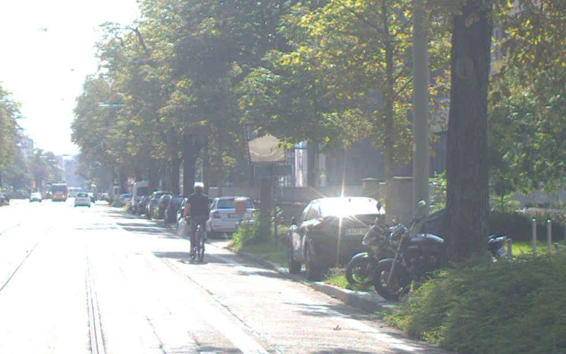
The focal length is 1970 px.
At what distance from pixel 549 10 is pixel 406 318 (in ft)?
14.7

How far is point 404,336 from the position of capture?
23.3m

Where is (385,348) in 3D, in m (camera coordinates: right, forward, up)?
(1.09, 21.00, -1.81)

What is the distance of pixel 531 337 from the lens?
757 inches

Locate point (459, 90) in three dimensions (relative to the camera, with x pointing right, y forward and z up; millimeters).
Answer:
(2934, 32888, 1428)

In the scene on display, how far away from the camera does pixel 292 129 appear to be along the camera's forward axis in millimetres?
43492

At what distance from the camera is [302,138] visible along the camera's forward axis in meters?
43.4

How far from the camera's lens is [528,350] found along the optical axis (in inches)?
752

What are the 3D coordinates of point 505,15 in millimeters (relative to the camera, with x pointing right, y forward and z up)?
(3021, 26920, 2168)

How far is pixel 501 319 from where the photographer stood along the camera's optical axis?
69.1 feet

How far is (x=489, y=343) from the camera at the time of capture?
2061cm

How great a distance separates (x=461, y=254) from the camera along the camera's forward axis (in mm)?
27870

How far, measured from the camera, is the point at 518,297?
828 inches
